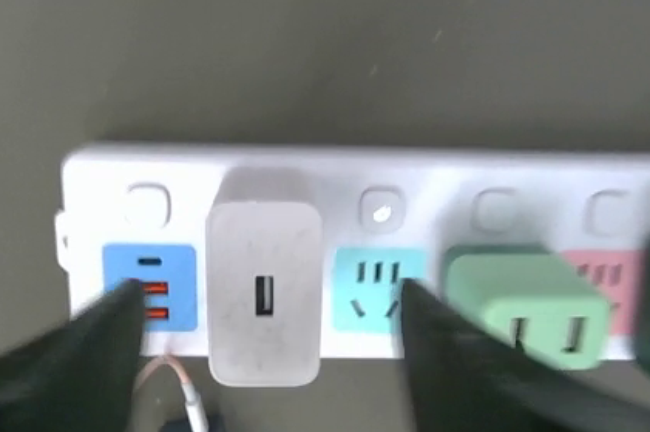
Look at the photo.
If the robot's rightward approach in the camera view was meant to end in line with the strip, which error did it make, overshot or stopped short?
=> stopped short
When the plug is pulled away from the strip, which side of the plug goes first, left or right?
=> left
With y growing downward, would a filter keeping objects whose y is greater than the y of the strip keep the charger?
=> yes
